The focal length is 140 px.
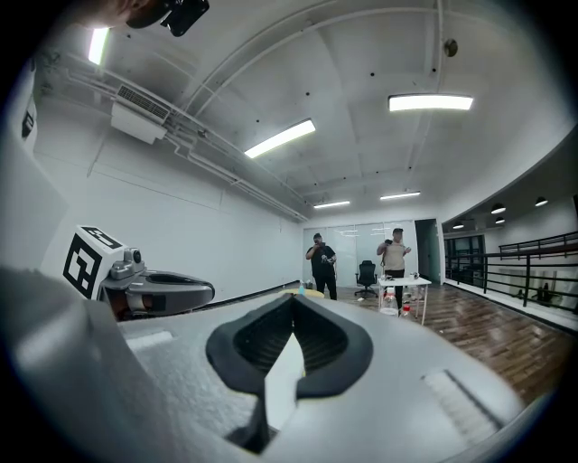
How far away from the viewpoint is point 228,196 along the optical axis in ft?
10.02

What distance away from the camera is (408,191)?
3.26m

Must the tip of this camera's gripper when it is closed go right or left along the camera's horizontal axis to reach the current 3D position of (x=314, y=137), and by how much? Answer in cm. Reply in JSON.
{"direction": "right", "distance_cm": 45.2}

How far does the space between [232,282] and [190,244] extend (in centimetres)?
130.1

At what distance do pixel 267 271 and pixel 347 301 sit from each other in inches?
93.08

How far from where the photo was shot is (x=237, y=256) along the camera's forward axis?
310.3 centimetres

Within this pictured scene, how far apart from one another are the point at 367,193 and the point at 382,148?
2.36m

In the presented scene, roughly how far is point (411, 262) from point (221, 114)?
252.27 inches

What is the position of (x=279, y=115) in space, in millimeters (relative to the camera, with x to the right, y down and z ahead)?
(-268, -2049, 2061)

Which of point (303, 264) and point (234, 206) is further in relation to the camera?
point (303, 264)

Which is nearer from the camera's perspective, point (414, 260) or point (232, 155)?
point (232, 155)

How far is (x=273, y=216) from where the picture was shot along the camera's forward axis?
4396 millimetres

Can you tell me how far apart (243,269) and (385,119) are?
179.62 inches

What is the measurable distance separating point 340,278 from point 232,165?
16.315ft

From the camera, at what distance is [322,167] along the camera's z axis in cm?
378.2

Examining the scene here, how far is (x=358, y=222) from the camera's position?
15.916 feet

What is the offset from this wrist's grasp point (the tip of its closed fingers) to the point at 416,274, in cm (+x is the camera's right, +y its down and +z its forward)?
(207.7, 73.6, 166.7)

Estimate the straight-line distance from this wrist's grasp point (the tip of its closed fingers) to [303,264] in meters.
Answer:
5.62

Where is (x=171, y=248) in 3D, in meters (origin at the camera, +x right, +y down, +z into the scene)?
(-2.160, 0.359, 1.899)

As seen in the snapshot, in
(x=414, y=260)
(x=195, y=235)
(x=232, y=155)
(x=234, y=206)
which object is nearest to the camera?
(x=195, y=235)

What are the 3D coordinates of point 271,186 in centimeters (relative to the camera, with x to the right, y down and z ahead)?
(-71.8, -129.4, 414.8)

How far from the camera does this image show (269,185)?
4.09 meters

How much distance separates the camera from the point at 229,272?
2881mm

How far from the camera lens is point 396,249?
222.3 cm

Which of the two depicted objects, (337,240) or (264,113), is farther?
(337,240)

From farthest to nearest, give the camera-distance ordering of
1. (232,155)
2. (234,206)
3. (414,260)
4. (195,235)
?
(414,260) > (234,206) > (232,155) > (195,235)

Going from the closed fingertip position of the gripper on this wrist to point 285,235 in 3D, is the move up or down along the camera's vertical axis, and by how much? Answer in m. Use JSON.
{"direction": "down", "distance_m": 0.227}
